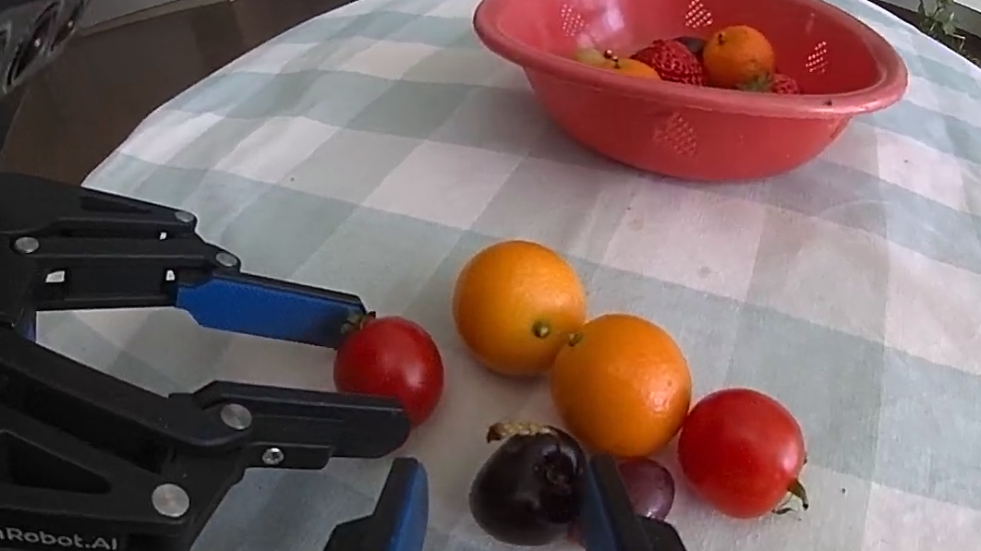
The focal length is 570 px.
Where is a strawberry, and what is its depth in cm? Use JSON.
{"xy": [671, 59], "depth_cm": 24.2}
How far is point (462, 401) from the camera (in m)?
0.168
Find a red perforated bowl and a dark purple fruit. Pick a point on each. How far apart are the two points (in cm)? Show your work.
Red perforated bowl: pixel (655, 125), depth ≈ 18.6 cm
Dark purple fruit: pixel (526, 488), depth ≈ 12.1 cm
Difference across the image ≈ 11.8 cm
Depth difference = 18.6 - 12.1 = 6.5 cm
Total distance = √(difference across the image² + depth difference²) = √(11.8² + 6.5²) = 13.5 cm
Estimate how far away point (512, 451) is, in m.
0.127
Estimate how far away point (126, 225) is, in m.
0.144
